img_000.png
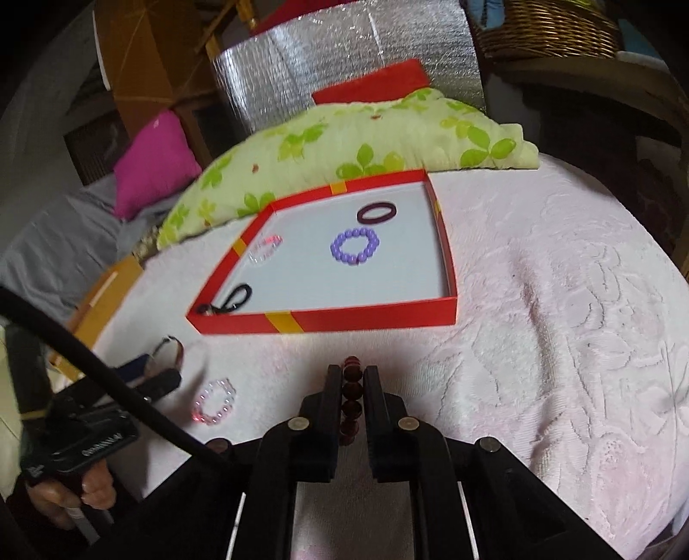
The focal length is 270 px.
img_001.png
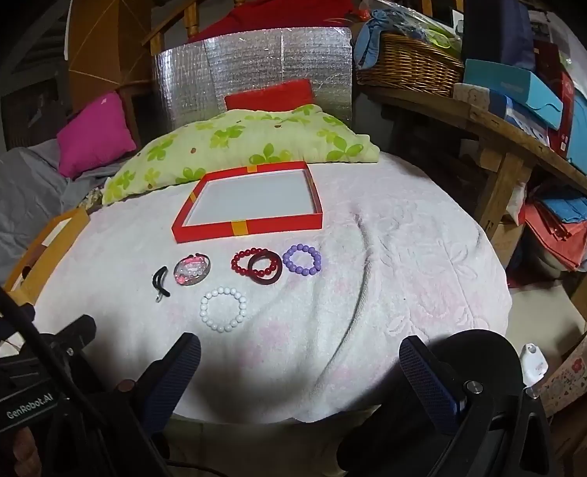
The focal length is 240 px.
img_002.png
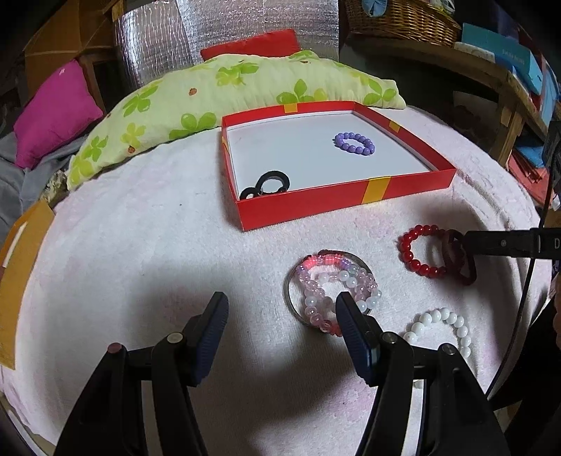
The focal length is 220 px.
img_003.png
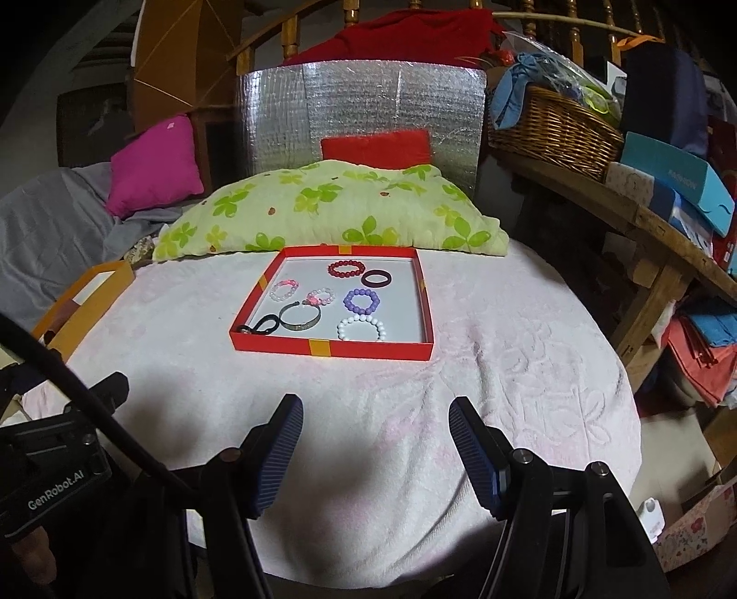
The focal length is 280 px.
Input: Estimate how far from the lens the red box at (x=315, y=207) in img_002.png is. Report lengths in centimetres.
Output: 18.2 centimetres.
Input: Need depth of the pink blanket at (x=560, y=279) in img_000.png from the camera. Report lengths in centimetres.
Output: 18.8 centimetres.
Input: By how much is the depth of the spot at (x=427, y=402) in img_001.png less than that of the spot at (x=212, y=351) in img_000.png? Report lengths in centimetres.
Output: 18.2 centimetres.
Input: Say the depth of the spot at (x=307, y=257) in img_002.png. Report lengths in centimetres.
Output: 16.1 centimetres.
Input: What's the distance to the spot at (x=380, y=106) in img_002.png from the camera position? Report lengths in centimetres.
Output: 43.2 centimetres.
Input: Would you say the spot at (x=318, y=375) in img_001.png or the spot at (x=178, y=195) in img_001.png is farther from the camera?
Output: The spot at (x=178, y=195) in img_001.png.
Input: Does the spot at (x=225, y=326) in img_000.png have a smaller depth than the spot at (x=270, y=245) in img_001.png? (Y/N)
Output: Y.
